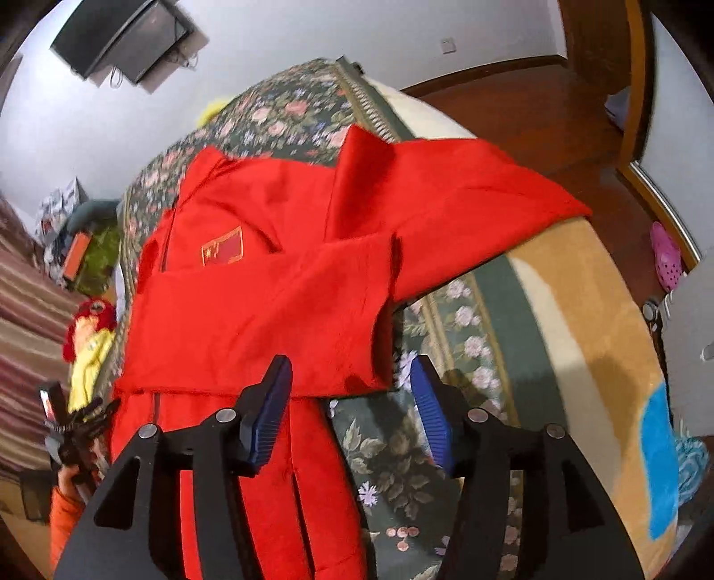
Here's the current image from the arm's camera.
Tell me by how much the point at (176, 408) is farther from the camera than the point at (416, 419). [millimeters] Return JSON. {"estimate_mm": 65}
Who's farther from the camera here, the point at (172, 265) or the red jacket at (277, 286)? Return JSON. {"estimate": "point at (172, 265)"}
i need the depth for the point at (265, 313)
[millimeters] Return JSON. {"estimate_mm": 205}
